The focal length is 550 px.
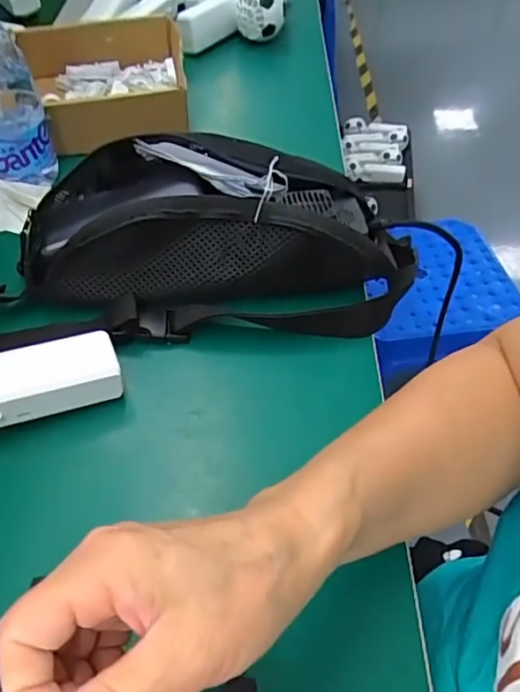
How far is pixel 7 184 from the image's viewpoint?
0.507 m

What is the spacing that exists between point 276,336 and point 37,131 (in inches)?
11.77

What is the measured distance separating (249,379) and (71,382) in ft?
0.400

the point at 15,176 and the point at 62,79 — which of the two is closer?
the point at 15,176

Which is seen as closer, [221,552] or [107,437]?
[221,552]

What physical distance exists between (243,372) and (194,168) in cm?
15.4

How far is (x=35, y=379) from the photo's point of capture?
339 mm

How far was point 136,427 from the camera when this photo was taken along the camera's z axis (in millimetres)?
360

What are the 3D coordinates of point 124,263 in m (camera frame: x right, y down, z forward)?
(-0.104, -0.062, 0.416)

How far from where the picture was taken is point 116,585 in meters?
0.167

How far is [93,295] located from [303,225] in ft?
0.536

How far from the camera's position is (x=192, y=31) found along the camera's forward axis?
2.418 feet

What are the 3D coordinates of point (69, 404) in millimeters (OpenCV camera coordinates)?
(-126, 39, 350)

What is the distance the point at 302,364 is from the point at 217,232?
0.114 meters

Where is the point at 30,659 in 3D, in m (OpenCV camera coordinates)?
(-0.074, 0.101, 0.162)

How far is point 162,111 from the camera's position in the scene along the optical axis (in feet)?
1.879

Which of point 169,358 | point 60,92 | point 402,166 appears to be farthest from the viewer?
point 402,166

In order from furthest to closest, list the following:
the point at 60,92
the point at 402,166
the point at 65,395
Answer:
1. the point at 402,166
2. the point at 60,92
3. the point at 65,395

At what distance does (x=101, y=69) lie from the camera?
27.06 inches

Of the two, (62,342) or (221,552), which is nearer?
(221,552)

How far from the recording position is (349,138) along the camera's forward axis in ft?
5.394

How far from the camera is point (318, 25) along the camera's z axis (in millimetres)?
861

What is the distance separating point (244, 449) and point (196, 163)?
21.5 cm
